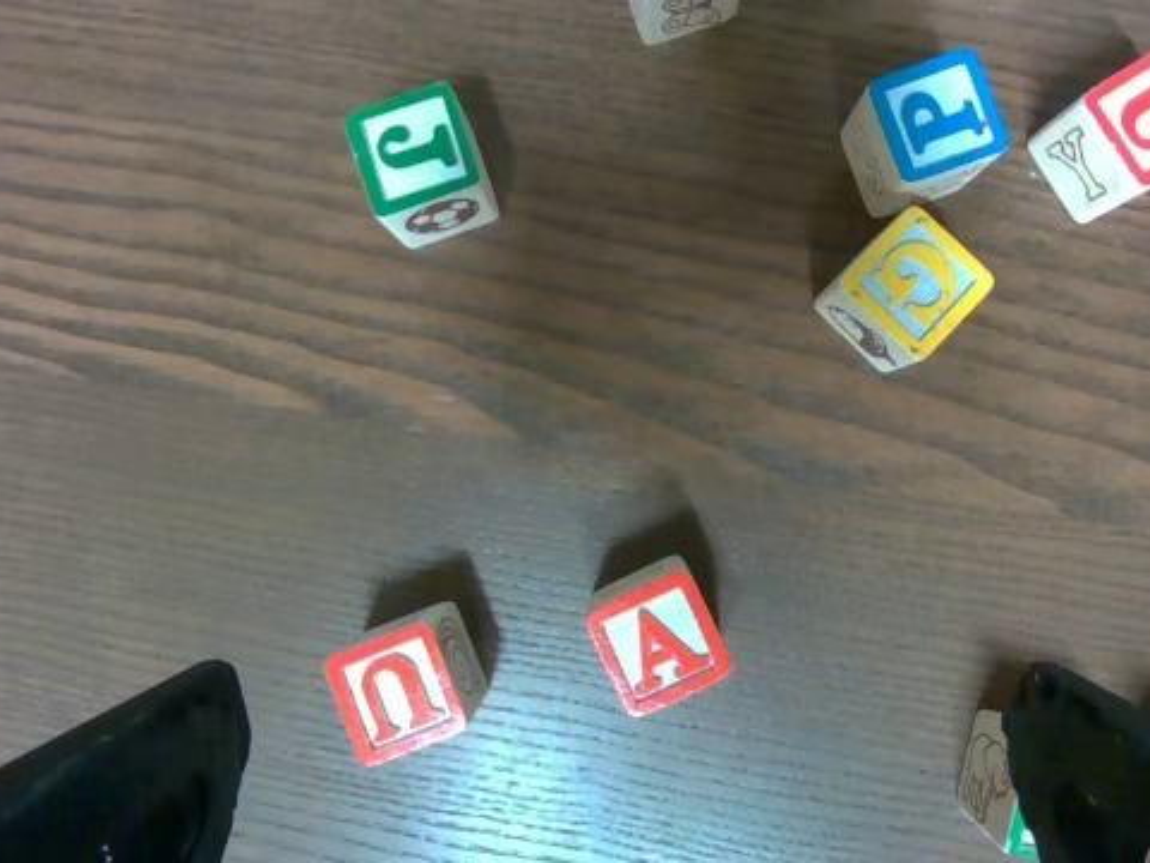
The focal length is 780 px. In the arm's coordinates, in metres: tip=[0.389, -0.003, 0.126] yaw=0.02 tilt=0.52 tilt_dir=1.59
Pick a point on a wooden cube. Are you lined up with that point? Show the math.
Wooden cube: at (408, 679)
Spot straight below the gripper: (614, 589)
Error right in the picture ~ -0.052 m
Error up in the picture ~ -0.024 m
Picture right, in the arm's axes = (cos(yaw), sin(yaw)) = (cos(0.02), sin(0.02)) = (1.000, 0.020)
Picture up, in the arm's axes = (-sin(yaw), cos(yaw)) = (-0.020, 1.000)
Move = error right * picture right + error up * picture up = -0.052 * (1.000, 0.020) + (-0.024) * (-0.020, 1.000) = (-0.052, -0.025) m
New position = tip + move = (0.389, -0.003) + (-0.052, -0.025) = (0.337, -0.028) m
Distance to move = sqrt((-0.052)**2 + (-0.025)**2) = 0.058 m
Lined up (within 0.02 m)? 0.058 >= 0.02, so no
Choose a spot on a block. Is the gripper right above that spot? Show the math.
Block: at (1148, 121)
Spot straight below the gripper: (614, 589)
Error right in the picture ~ 0.139 m
Error up in the picture ~ 0.122 m
Picture right, in the arm's axes = (cos(yaw), sin(yaw)) = (cos(0.02), sin(0.02)) = (1.000, 0.020)
Picture up, in the arm's axes = (-sin(yaw), cos(yaw)) = (-0.020, 1.000)
Move = error right * picture right + error up * picture up = 0.139 * (1.000, 0.020) + 0.122 * (-0.020, 1.000) = (0.137, 0.125) m
New position = tip + move = (0.389, -0.003) + (0.137, 0.125) = (0.526, 0.122) m
Distance to move = sqrt(0.137**2 + 0.125**2) = 0.185 m
Lined up (within 0.02 m)? 0.185 >= 0.02, so no
